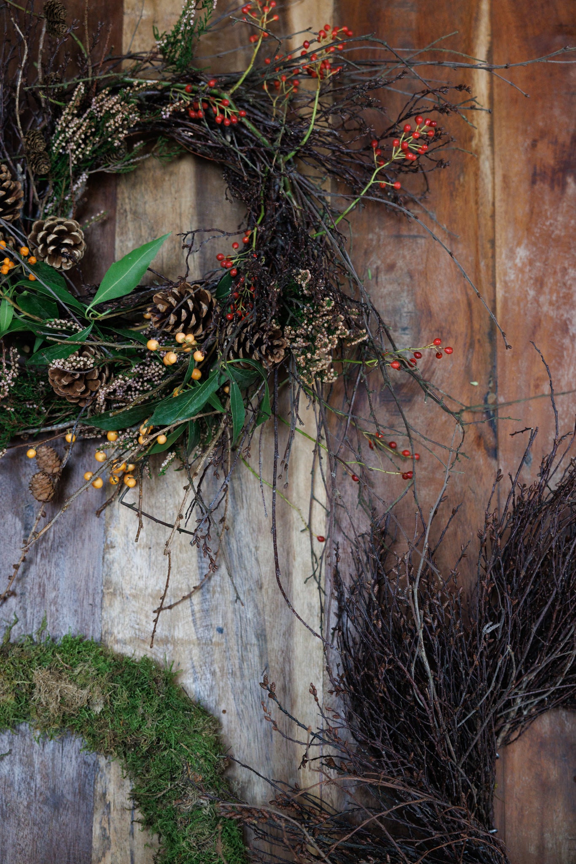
Among the green leaf at pixel column 127, row 271 and the red berry cluster at pixel column 241, row 285, which one is larger lengthwise? the green leaf
From this photo, how wide is the green leaf at pixel column 127, row 271? No need to be exact. 25 mm
Is the pine cone at pixel column 183, row 310's width bigger than 40 mm? yes
